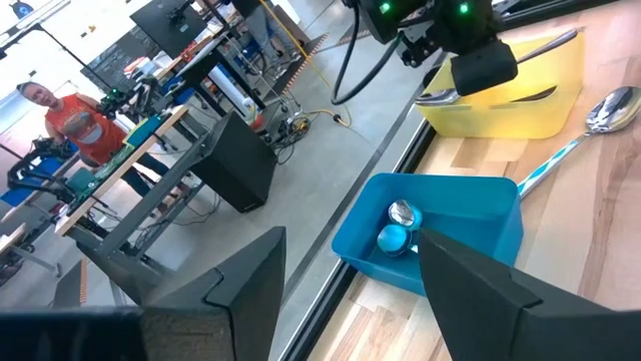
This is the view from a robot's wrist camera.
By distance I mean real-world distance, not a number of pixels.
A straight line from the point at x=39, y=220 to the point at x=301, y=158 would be 4.5 metres long.
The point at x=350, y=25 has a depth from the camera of 4.2 metres.
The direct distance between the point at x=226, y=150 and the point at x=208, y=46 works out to 1.2 metres.
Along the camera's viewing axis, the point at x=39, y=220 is 4.7 metres out.
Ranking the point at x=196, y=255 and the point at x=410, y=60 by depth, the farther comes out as the point at x=196, y=255.
